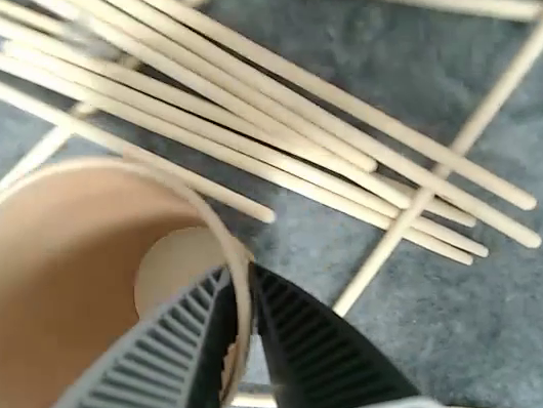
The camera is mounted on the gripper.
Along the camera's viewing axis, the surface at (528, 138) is 167 mm out.
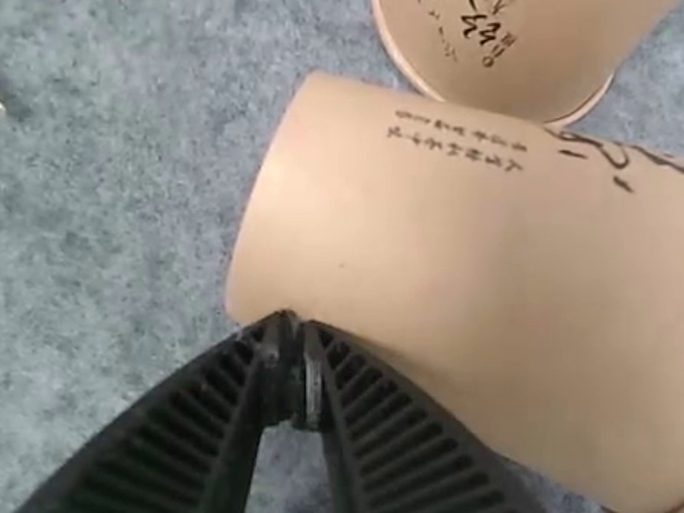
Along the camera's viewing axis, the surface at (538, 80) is 162 mm out.
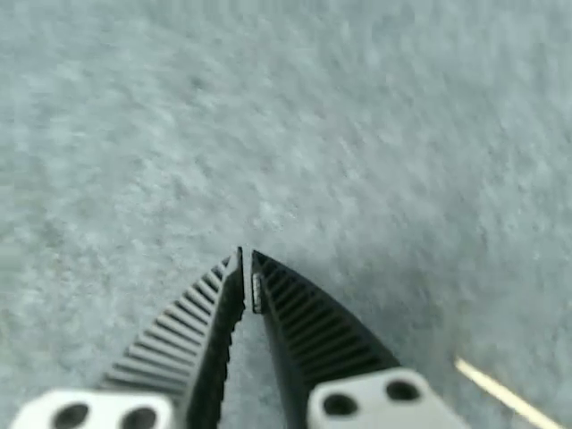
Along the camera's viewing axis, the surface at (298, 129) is 154 mm out.
